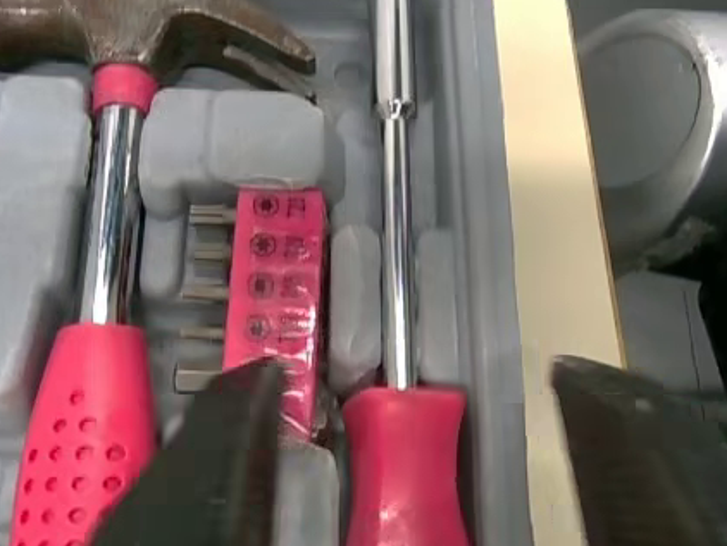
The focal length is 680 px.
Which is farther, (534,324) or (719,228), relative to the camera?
(719,228)

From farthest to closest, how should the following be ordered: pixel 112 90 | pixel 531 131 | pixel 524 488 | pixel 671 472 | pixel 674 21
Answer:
1. pixel 674 21
2. pixel 531 131
3. pixel 112 90
4. pixel 524 488
5. pixel 671 472

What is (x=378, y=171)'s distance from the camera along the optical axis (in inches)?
5.08

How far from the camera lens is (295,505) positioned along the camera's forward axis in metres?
0.099

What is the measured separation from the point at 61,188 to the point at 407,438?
0.071 metres

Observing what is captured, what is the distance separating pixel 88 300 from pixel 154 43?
50 mm

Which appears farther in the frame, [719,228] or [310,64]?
[719,228]

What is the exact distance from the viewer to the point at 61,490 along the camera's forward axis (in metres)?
0.097

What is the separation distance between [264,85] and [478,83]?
0.041 m

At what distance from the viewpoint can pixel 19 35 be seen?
0.427 ft

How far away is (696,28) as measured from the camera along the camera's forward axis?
0.225 metres

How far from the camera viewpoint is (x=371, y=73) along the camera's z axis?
14.3 cm

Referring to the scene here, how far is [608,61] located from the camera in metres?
0.245

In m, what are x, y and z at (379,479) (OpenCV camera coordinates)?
(0.002, 0.031, 0.100)

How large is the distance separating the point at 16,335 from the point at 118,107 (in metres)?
0.045

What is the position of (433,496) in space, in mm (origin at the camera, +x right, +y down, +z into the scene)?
(10, 33, 98)

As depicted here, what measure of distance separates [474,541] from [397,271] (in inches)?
1.77

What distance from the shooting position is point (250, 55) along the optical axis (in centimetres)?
13.4

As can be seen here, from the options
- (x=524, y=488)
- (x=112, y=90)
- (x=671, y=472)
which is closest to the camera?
(x=671, y=472)

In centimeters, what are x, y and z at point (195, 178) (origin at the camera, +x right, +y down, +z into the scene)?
(-2.9, -1.6, 11.8)

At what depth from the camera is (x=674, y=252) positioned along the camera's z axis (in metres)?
0.240

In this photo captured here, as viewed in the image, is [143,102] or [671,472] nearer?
[671,472]

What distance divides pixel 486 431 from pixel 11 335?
0.250 feet
